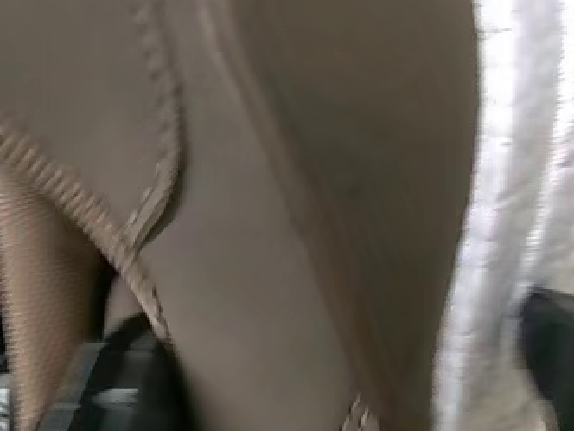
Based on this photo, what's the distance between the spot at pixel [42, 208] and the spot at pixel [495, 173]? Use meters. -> 0.063 m
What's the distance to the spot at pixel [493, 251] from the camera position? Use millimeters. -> 98 mm
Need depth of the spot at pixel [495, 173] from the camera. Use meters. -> 0.097 m
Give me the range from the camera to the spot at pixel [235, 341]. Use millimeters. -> 83 mm
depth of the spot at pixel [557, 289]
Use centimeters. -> 10.0 cm
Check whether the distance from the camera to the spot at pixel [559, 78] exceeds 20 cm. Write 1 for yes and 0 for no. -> 0
